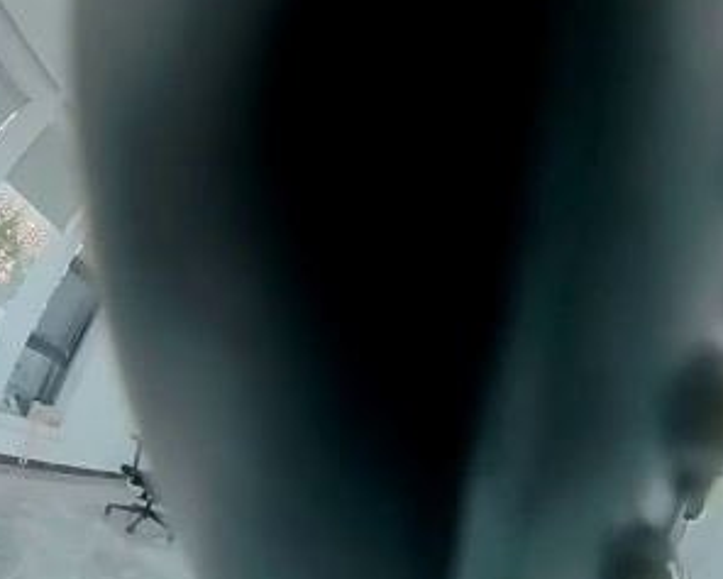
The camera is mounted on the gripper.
### Let me know the depth of pixel (79,428). (Unit: meters) Leave out the unit.
3.10

### Tell me the distance from the viewpoint to pixel (96,348). (Unit: meters) Leave out the unit.
3.34

### Tell me how much more distant pixel (40,350) is than pixel (74,499). (Unit: meters) Leave out the unit.
0.49

### Please give distance of pixel (74,499) from pixel (96,348). (Unit: meters) Leave out the unit.
1.51

### Camera distance of pixel (118,516) (meters)? Leave out the unit.
2.53

### If you measured straight from pixel (47,423) to pixel (40,350) with a ruler, what would you get (meters)? Leave out the unit.
0.70

### What's the z-distance of pixel (47,423) from the camera (meters)? Leave out the unit.
2.77

### I'd like to know the distance between pixel (79,428) and pixel (118,516). (Unit: meters) Leave out the unit.
1.10

